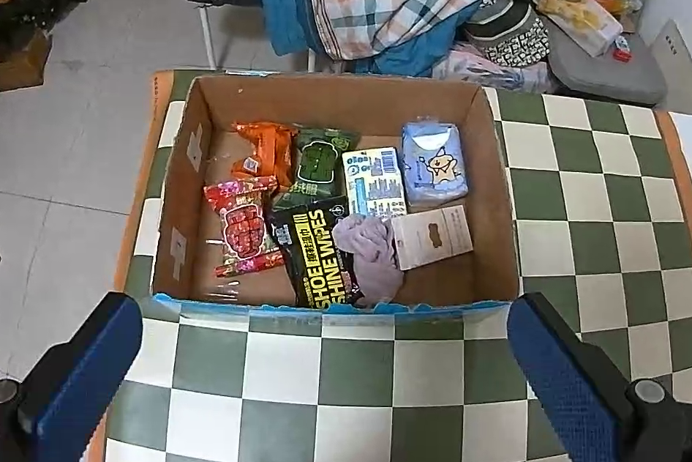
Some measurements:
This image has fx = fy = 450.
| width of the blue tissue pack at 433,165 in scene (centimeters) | 7.6 |
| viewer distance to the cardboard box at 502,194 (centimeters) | 42.5 |
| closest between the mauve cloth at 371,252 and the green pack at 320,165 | mauve cloth |
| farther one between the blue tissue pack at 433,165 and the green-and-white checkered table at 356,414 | blue tissue pack |
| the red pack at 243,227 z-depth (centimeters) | 47.9 |
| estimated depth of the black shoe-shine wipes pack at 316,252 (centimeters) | 45.7 |
